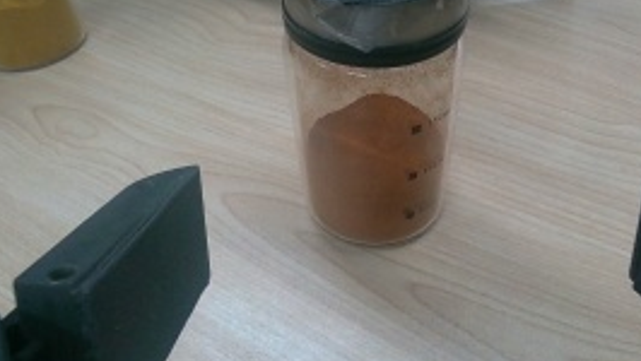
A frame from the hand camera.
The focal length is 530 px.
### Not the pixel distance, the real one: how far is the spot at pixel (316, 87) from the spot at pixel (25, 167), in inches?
Around 6.7 inches.

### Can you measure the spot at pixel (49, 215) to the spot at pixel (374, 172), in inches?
Approximately 5.8 inches.

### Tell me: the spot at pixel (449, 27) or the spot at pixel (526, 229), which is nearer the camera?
That's the spot at pixel (449, 27).

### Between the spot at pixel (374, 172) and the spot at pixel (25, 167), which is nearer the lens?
The spot at pixel (374, 172) is closest.

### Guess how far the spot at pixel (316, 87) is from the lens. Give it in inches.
It's 6.4 inches away.

